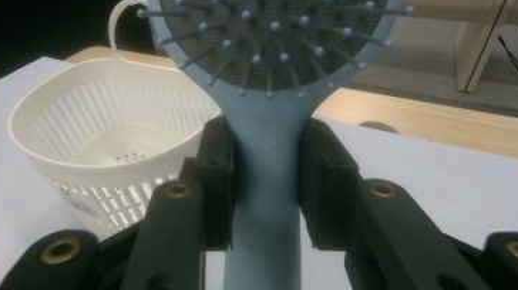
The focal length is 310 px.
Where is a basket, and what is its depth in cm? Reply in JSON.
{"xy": [106, 134], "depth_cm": 31.0}
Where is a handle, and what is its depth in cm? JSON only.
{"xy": [266, 162], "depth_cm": 8.9}
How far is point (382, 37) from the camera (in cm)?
7.9
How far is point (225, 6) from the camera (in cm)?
7.7
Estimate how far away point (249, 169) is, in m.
0.090
